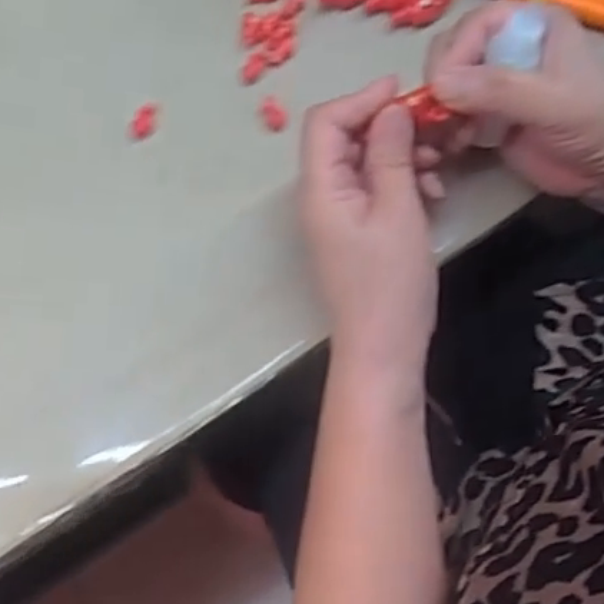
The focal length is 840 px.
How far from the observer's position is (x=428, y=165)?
397 millimetres

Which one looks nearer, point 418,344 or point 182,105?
point 418,344

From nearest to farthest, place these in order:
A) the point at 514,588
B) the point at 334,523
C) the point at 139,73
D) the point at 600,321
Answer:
1. the point at 514,588
2. the point at 334,523
3. the point at 139,73
4. the point at 600,321

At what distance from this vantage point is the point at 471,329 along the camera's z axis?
1.793ft

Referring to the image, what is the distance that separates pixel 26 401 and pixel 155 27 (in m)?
0.224

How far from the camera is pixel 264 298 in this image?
41.5 centimetres

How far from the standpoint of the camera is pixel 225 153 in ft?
1.421

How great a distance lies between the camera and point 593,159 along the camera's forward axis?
0.390 m

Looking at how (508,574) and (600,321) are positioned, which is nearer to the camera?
(508,574)

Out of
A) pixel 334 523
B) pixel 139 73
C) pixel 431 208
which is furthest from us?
pixel 139 73

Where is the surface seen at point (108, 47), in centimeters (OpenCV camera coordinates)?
(-10.9, -14.2, 47.8)

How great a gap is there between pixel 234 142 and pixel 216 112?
19mm

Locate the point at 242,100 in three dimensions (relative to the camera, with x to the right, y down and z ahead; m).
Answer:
(-0.031, -0.104, 0.441)

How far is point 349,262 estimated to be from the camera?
14.18 inches

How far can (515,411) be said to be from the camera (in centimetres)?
49.7

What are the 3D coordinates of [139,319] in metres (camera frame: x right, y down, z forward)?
(-0.080, 0.009, 0.414)

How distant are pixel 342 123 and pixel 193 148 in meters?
0.093

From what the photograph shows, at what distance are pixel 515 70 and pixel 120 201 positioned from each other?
0.659 feet

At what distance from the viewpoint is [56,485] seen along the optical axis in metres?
0.385

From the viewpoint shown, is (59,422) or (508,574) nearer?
(508,574)

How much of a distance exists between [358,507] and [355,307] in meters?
0.088

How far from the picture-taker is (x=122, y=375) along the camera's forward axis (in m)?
0.406

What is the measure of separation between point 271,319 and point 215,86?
13.0 centimetres
